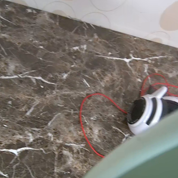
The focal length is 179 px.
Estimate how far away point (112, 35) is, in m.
0.550
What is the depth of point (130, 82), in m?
0.513
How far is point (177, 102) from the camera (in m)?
0.416
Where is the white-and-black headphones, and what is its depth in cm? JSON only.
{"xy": [149, 116], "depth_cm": 39.0}
